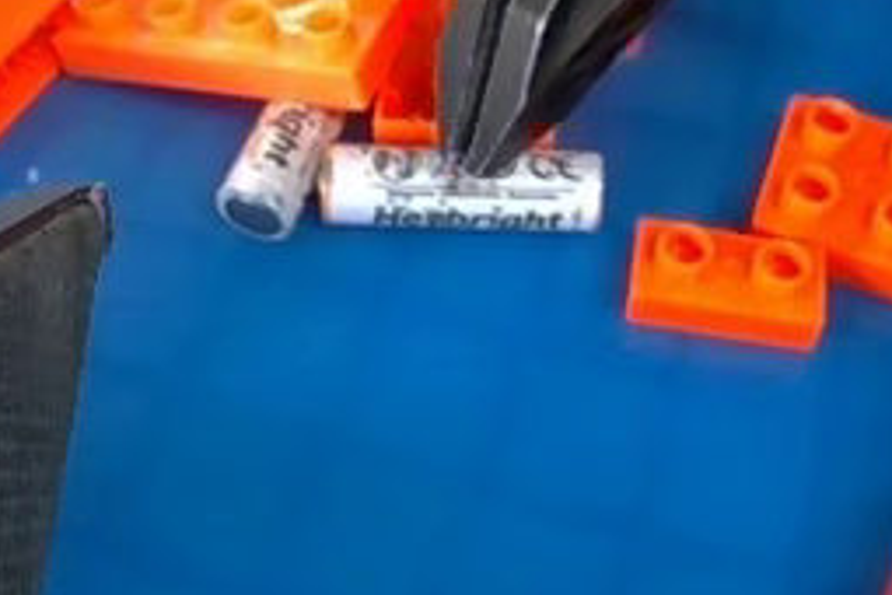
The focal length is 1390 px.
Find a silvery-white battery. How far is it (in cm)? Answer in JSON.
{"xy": [369, 183], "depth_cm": 22.6}
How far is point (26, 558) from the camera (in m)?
0.084
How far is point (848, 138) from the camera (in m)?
0.225
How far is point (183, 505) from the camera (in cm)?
20.3
